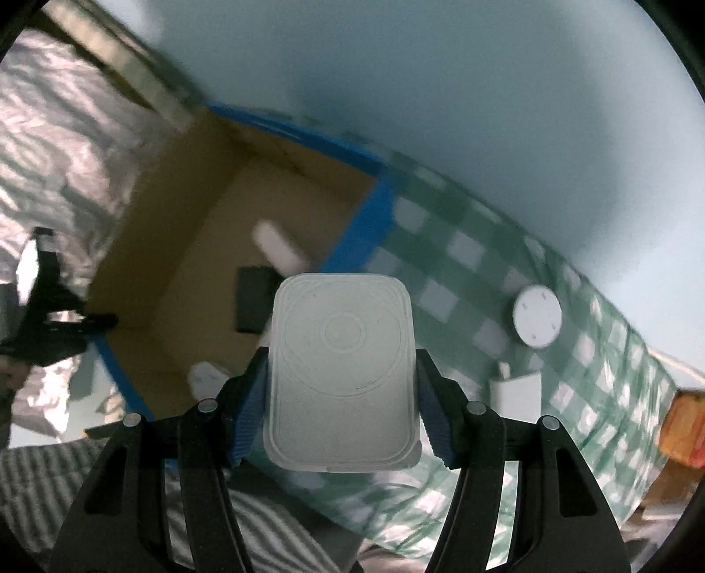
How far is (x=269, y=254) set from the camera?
27.6 cm

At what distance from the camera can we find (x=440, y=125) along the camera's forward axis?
19.7cm

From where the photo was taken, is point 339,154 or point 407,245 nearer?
point 339,154

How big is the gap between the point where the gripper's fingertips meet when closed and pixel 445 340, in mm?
169

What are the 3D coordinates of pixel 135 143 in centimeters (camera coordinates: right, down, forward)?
(-41.4, -29.5, 36.8)

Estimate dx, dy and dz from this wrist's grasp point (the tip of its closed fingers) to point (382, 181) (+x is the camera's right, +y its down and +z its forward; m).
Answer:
(0.027, -0.114, 0.053)

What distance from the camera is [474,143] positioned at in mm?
191

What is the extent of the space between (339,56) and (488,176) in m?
0.18

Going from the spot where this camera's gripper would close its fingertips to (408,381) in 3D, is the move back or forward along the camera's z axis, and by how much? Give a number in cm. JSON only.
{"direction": "back", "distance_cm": 2.6}

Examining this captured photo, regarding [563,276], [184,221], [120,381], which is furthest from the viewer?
[184,221]

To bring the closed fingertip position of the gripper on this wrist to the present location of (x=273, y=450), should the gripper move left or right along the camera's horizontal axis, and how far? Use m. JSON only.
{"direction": "left", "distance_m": 0.028}

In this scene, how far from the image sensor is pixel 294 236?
0.31m

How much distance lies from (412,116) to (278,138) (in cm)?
13.8

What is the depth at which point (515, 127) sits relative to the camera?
0.14 meters

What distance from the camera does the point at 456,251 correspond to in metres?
0.27

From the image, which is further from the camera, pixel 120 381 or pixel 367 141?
pixel 367 141

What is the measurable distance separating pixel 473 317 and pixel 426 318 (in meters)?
0.05

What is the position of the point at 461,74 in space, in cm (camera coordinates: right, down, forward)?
(8.2, -14.8, 13.0)

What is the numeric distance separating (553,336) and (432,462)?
185 mm

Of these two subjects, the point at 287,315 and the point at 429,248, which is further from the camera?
the point at 429,248

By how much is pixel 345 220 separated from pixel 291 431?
9.71 inches

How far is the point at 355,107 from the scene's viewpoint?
23.9cm

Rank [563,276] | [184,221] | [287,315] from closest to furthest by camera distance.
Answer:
[287,315] → [563,276] → [184,221]

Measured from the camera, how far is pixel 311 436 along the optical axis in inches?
3.75

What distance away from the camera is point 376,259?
0.948 feet

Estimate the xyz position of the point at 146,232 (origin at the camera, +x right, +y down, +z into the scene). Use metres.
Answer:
(-0.250, -0.074, 0.279)

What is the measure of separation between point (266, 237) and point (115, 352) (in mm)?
234
